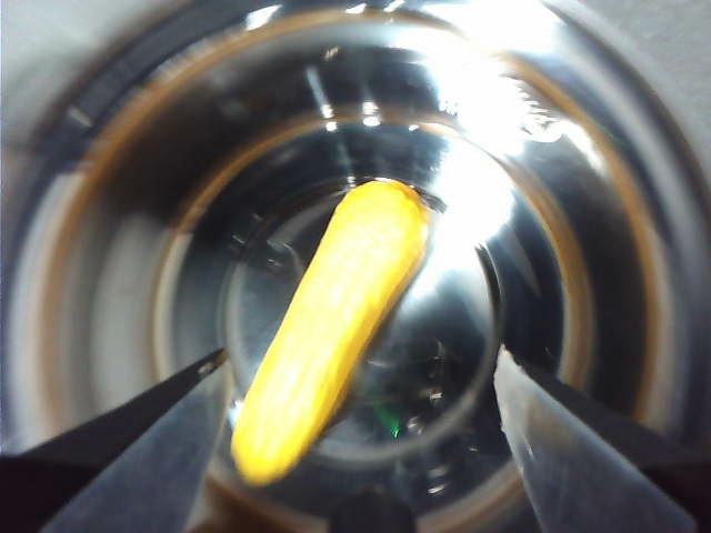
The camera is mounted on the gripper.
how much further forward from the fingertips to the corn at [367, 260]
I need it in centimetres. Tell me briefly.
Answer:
It's 7 centimeters.
